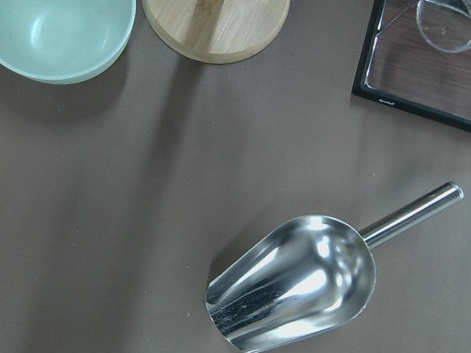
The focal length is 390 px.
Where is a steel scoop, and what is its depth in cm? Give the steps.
Pixel: (301, 284)
Opposite edges: (322, 216), (357, 316)
Apparent span = √((357 - 322)² + (316 - 216)²) = 106 px
Physical span ≈ 9.4 cm
Distance from the camera = focal length · physical span / apparent span = 390 · 9.4 / 106 = 34.6 cm
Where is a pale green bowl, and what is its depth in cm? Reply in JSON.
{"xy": [53, 24], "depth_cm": 37.6}
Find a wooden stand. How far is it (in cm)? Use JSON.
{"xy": [215, 13], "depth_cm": 39.1}
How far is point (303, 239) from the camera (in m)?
0.34
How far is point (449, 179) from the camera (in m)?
0.40
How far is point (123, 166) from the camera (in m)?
0.37
